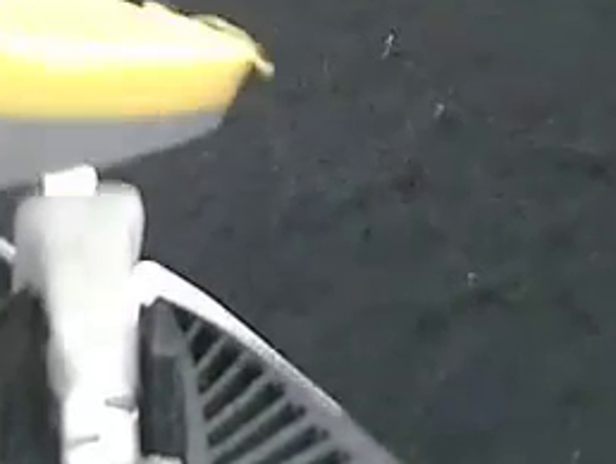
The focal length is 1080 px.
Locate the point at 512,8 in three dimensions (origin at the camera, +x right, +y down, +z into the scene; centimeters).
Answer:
(4.9, -5.4, 27.1)

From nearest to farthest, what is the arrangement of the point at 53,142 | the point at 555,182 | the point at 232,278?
the point at 53,142 < the point at 232,278 < the point at 555,182

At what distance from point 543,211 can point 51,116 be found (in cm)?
16.3

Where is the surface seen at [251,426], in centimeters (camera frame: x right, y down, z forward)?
(-0.5, 1.8, 10.3)

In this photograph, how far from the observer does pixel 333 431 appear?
0.102 metres

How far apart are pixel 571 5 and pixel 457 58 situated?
0.036 m

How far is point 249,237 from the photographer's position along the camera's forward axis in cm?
22.4

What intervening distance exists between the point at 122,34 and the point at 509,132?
6.32 inches

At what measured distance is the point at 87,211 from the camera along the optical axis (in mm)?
124

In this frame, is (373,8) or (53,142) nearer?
(53,142)

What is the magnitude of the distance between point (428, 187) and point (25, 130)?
0.508 ft

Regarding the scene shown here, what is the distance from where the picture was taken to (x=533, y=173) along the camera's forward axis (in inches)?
9.65

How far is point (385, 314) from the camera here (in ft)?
0.722

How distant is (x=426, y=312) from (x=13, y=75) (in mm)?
145

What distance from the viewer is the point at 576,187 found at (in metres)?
0.245

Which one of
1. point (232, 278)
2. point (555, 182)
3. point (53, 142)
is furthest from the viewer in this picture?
point (555, 182)

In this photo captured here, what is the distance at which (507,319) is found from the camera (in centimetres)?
22.4

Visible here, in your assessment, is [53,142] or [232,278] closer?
[53,142]

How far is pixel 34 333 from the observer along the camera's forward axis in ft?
0.387

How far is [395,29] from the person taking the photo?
261mm

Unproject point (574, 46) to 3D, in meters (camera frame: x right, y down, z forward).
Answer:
(0.062, -0.044, 0.267)
